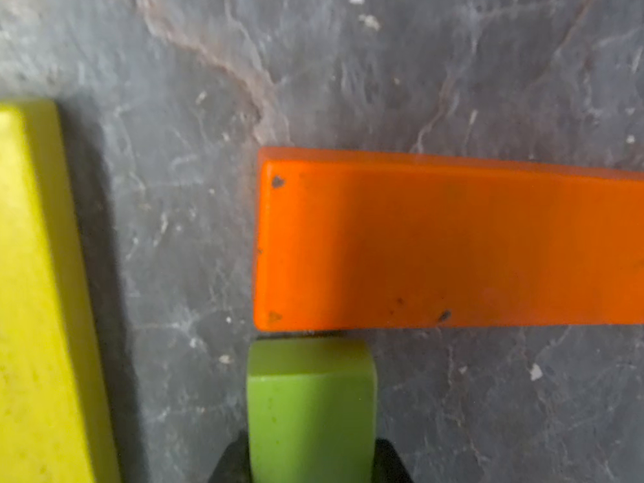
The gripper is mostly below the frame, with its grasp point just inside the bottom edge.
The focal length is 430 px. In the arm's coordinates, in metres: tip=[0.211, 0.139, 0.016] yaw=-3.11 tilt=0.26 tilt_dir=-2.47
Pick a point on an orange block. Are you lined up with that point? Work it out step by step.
Orange block: pixel (394, 239)
Going straight down, the gripper lands at: (314, 476)
Error right in the picture ≈ 0.013 m
Error up in the picture ≈ 0.053 m
Picture right, in the arm's axes = (cos(yaw), sin(yaw)) = (cos(-3.11), sin(-3.11)) = (-1.000, -0.032)
Picture up, in the arm's axes = (-sin(yaw), cos(yaw)) = (0.032, -1.000)
Move = error right × picture right + error up × picture up = 0.013 × (-1.000, -0.032) + 0.053 × (0.032, -1.000) = (-0.011, -0.053) m
Goal = tip + move = (0.211, 0.139) + (-0.011, -0.053) = (0.200, 0.086) m
Length of the move = √((-0.011)² + (-0.053)²) = 0.054 m
Lined up (within 0.02 m)? 0.054 ≥ 0.02, so no
